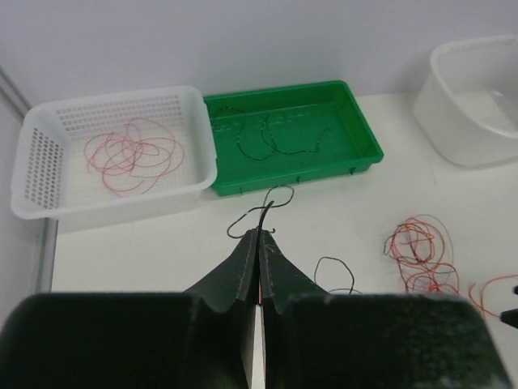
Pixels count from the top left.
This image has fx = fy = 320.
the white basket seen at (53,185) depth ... 62.8 cm
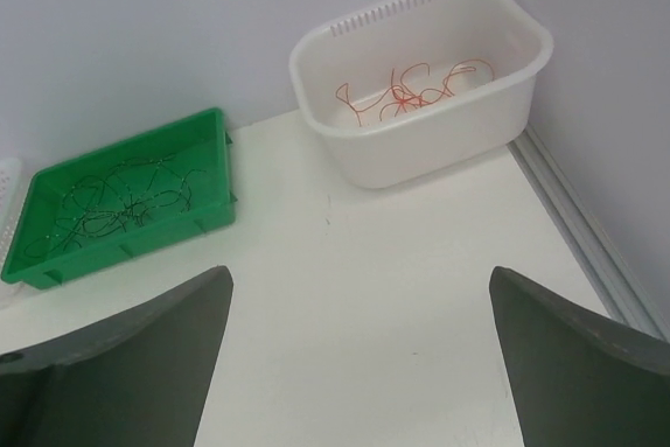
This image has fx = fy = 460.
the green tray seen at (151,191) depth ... 81.3 cm
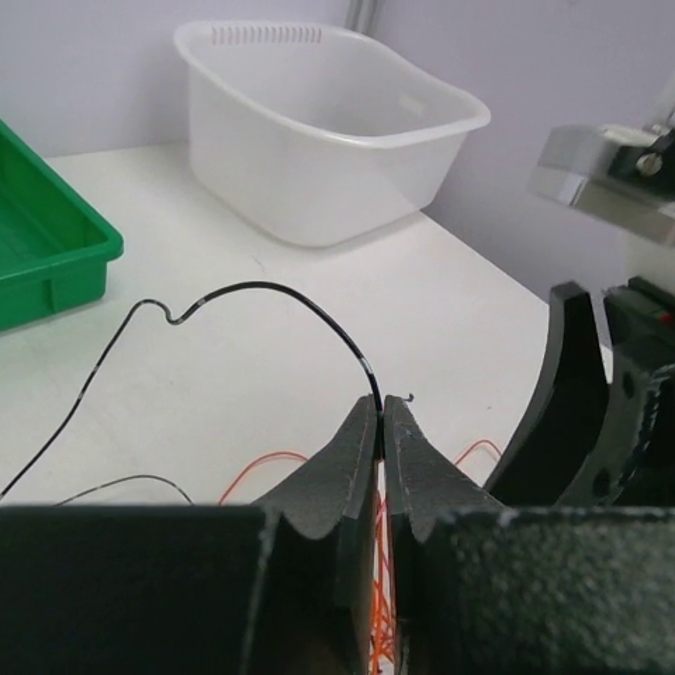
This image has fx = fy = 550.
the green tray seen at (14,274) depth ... 39.5 cm
